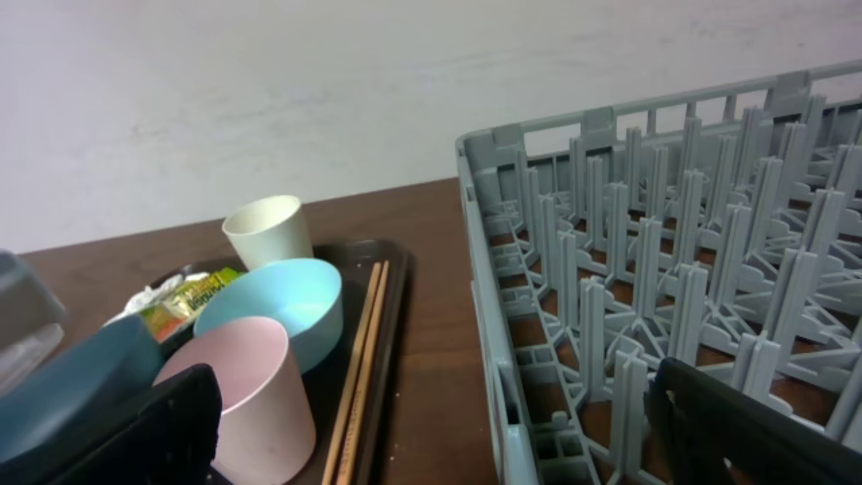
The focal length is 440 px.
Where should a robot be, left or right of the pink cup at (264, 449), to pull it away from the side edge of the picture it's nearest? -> right
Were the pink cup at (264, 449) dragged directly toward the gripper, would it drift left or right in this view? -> right
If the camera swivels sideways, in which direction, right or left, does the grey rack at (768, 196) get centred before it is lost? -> right
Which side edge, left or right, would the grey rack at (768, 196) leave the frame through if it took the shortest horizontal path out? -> right
